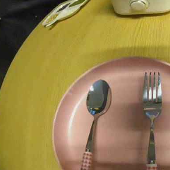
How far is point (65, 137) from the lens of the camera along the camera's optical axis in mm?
209

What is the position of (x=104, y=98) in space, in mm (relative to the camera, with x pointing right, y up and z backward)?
(27, -22, -201)

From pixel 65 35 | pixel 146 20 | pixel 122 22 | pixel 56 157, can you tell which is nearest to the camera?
pixel 56 157

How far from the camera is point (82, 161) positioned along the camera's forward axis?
0.522ft

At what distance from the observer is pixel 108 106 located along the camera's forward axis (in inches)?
7.85

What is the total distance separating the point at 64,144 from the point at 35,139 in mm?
110

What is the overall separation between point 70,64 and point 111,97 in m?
0.14

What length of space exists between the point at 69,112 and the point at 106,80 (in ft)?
0.26

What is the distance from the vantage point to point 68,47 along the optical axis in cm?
33.7

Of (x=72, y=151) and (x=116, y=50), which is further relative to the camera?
(x=116, y=50)

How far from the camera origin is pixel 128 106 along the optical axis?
7.31 inches

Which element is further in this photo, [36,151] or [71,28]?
[71,28]

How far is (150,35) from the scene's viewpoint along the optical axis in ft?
0.77

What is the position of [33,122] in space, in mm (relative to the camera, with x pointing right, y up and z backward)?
(-118, -79, -296)

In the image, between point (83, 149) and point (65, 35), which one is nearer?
point (83, 149)

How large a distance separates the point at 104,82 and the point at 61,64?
144mm

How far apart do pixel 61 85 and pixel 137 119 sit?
0.560ft

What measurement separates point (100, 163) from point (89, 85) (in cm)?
13.1

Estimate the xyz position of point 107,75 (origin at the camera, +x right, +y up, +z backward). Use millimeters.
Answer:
(33, 16, -218)

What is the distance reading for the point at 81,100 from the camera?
225 mm

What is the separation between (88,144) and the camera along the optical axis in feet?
0.57

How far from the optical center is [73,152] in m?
0.20

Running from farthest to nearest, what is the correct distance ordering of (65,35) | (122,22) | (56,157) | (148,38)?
1. (65,35)
2. (122,22)
3. (148,38)
4. (56,157)
